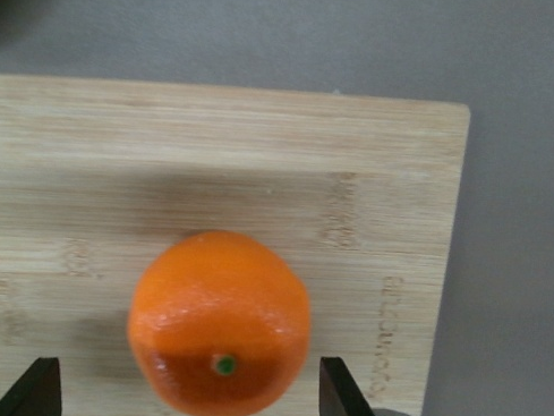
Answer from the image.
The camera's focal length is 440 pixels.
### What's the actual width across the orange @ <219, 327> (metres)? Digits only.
0.072

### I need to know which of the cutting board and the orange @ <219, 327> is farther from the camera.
cutting board

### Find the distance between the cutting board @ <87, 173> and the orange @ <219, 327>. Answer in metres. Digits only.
0.092

